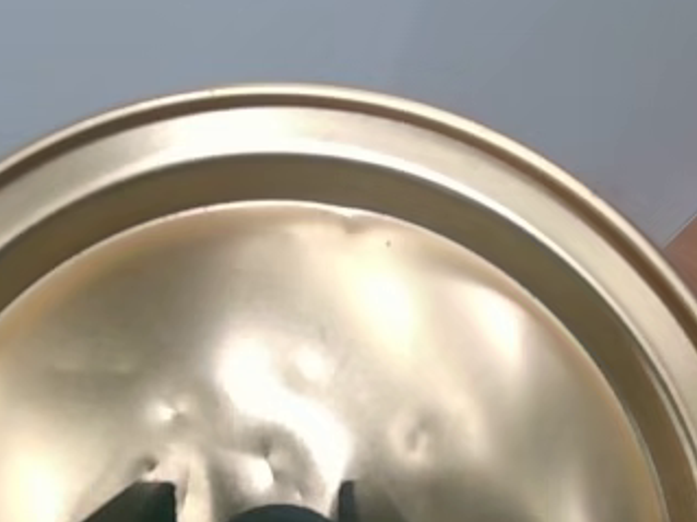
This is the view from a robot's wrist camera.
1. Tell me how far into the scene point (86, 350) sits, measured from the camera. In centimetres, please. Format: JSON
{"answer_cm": 15.6}
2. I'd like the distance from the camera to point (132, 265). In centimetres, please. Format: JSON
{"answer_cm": 16.0}
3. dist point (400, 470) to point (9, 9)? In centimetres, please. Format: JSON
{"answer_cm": 25.0}
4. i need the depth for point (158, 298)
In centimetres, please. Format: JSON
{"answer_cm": 15.8}
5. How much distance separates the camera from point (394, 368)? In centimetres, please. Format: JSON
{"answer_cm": 15.4}
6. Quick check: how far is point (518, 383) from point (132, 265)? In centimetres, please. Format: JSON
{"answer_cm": 7.5}
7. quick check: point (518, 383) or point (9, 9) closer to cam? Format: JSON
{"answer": "point (518, 383)"}
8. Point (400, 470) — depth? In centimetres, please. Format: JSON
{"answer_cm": 14.9}
